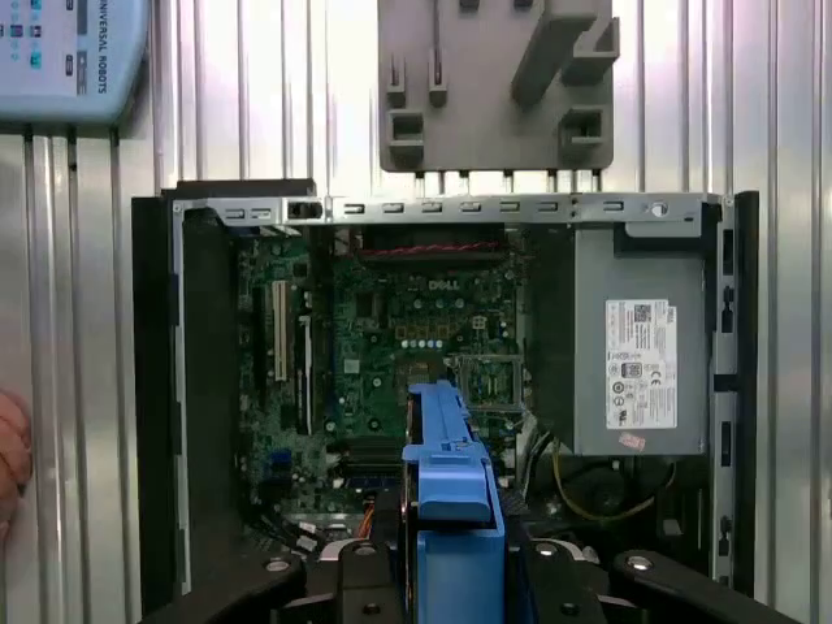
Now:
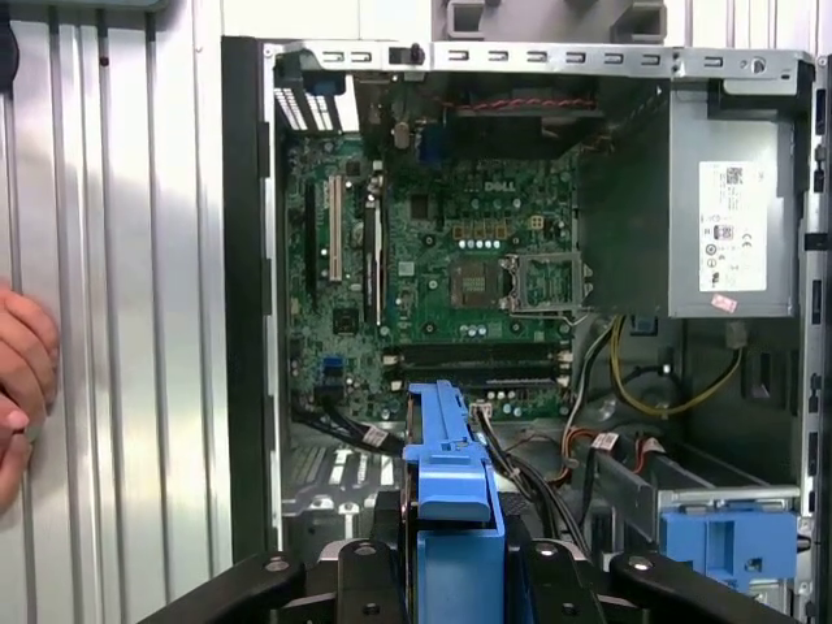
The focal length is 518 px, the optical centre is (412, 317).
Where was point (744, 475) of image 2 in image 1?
hidden
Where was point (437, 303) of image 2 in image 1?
[382, 400]
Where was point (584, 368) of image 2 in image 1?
[529, 464]
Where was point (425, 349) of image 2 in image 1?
[370, 445]
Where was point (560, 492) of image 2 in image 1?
hidden
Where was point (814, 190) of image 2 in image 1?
[722, 330]
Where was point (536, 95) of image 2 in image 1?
[436, 239]
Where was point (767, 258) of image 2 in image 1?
[678, 395]
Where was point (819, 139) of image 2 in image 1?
[727, 279]
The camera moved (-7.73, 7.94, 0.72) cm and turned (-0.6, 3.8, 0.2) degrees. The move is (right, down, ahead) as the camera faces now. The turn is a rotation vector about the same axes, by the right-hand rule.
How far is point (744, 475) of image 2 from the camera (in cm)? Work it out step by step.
In image 1: hidden, so can't triangulate
Depth by eye ≈ 34.9 cm
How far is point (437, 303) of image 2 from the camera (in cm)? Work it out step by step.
In image 1: (382, 400)
Lens distortion: small
Without the rotation = (382, 400) rotated by (0.6, -3.8, -0.2) degrees = (348, 395)
Disparity in y = 395 − 303 = 92 px
Pixels from centre = 395 − 317 = 78 px
Depth = (focal length × move down − pixels from centre × move ahead) ÷ disparity = (518 × 7.94 − 78 × 0.72) ÷ 92 = (4112.92 − 56.16) ÷ 92 = 4056.76 ÷ 92 = 44.1 cm
